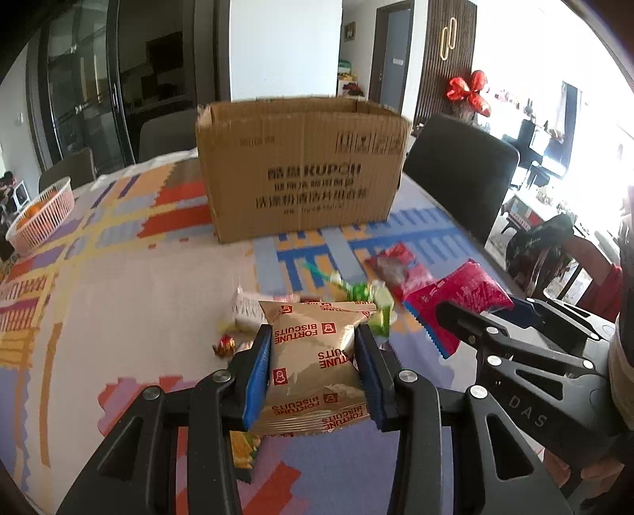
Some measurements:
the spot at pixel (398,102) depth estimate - 263.7 cm.
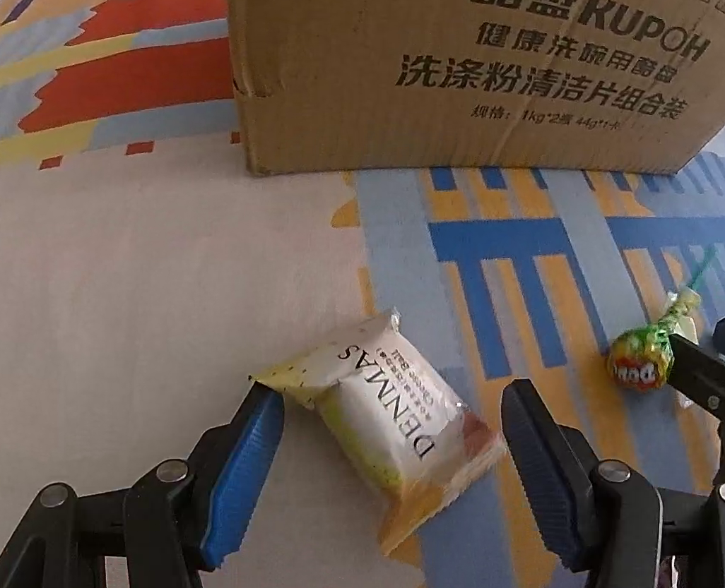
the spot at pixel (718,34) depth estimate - 10.0 cm.
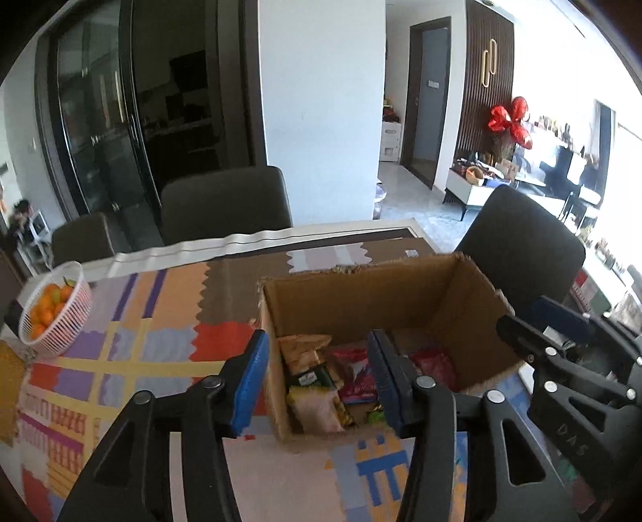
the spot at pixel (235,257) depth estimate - 49.5 cm.
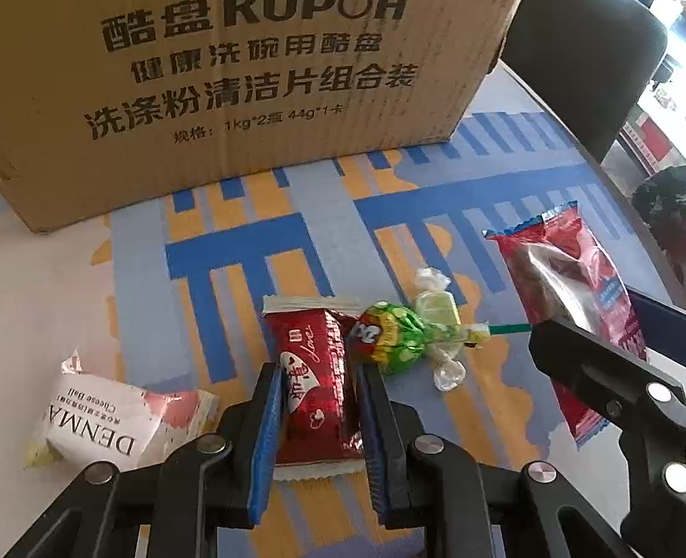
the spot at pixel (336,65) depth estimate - 12.7 cm.
